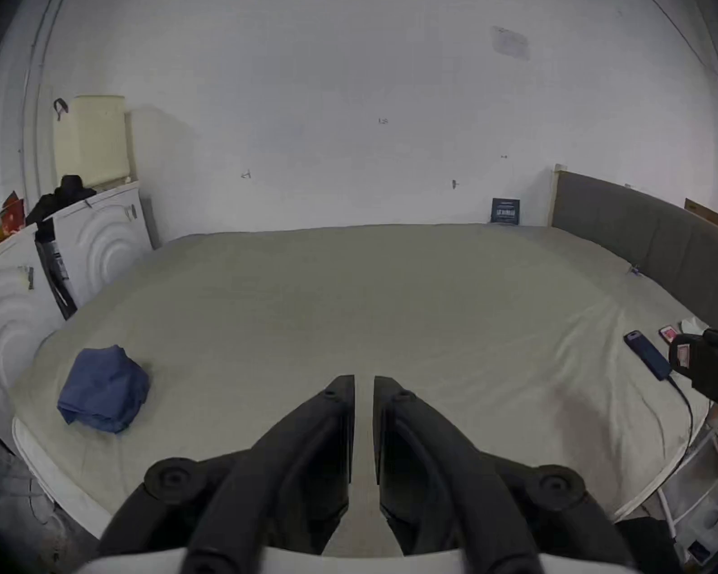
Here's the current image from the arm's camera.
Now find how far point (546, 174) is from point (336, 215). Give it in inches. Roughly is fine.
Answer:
~39 inches
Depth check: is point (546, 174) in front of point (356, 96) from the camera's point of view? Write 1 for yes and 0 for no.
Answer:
0
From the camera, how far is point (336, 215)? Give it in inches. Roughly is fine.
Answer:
Estimated at 40 inches.
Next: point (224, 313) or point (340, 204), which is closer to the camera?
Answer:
Closer: point (224, 313)
